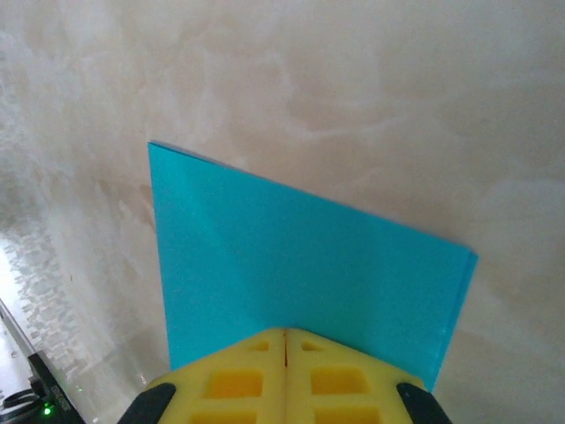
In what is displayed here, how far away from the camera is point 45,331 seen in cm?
34.7

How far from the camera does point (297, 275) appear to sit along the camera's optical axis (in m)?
0.08

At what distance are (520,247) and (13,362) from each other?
80.2 cm

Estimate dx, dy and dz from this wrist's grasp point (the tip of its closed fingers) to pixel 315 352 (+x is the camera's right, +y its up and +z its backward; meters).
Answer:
(0.007, 0.005, 0.016)

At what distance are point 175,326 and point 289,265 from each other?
76mm

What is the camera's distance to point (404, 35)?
54 mm

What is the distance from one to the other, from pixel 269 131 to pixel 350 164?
0.02m

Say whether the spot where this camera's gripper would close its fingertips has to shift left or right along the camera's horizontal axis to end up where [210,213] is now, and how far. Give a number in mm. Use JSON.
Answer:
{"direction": "left", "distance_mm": 21}

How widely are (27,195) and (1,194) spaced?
9.3 centimetres

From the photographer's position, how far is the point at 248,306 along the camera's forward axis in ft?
0.33

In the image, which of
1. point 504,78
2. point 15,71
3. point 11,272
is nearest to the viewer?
point 504,78

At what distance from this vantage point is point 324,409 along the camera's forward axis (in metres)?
0.06

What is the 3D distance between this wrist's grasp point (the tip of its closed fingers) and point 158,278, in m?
0.07

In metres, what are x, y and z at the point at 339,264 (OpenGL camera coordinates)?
(0.012, -0.010, -0.074)

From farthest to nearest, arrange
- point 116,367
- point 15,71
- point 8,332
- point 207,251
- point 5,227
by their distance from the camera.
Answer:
point 8,332
point 5,227
point 116,367
point 15,71
point 207,251

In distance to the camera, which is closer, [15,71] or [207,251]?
[207,251]

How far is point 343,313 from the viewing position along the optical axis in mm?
77

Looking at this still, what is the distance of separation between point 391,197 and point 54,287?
28.7 cm

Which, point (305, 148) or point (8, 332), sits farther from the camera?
point (8, 332)

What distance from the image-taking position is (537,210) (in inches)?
1.92

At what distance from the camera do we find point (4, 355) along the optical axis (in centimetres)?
60.5

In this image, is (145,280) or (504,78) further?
(145,280)

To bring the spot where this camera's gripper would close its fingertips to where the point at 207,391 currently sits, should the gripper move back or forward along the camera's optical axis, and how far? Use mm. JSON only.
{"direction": "back", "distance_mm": 26}

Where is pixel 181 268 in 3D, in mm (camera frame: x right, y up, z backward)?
(-35, -18, -122)

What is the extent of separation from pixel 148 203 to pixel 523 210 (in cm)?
11.1

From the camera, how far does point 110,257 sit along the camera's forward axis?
0.542ft

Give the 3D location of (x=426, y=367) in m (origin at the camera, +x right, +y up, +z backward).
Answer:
(0.028, -0.030, -0.068)
